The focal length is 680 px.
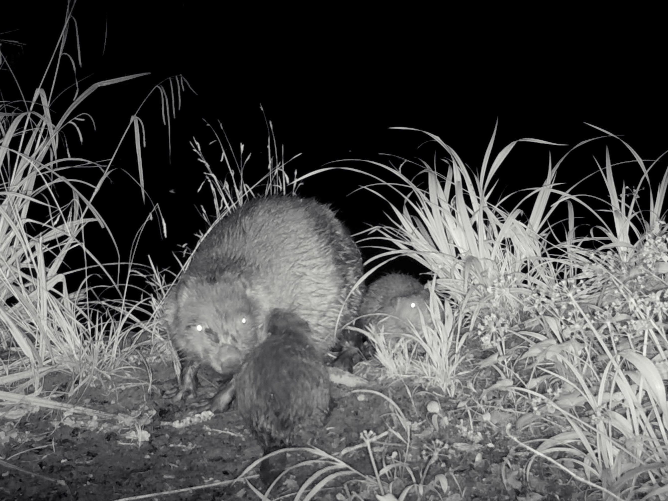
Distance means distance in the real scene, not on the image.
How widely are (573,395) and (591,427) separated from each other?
27cm

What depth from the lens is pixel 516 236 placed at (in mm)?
3766

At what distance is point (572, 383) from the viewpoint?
2617 mm

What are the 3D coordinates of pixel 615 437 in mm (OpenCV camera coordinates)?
(1021, 678, 2502)

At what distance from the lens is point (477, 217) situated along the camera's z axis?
156 inches

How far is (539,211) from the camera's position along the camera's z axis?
155 inches

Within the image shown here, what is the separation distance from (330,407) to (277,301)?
808 millimetres

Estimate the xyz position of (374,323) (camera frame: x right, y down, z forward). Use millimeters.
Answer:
(247, 445, 4130)

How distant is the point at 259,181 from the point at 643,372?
10.5ft

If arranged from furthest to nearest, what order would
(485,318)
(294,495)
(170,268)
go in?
(170,268)
(485,318)
(294,495)

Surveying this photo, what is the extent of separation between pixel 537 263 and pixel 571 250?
20 centimetres

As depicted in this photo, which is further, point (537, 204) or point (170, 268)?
point (170, 268)

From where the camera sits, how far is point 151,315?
4269 mm

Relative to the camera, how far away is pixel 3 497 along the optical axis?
246 cm

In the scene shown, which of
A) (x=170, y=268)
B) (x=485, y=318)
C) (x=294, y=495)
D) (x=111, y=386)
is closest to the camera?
(x=294, y=495)

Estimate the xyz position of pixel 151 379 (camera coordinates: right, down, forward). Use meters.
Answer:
(-0.98, 0.69, 3.60)

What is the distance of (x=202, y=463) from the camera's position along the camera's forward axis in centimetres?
275

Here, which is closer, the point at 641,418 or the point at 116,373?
the point at 641,418

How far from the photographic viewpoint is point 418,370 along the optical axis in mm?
3367

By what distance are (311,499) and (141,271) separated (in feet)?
10.4

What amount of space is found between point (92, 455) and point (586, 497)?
1.93 meters

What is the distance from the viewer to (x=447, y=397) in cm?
316
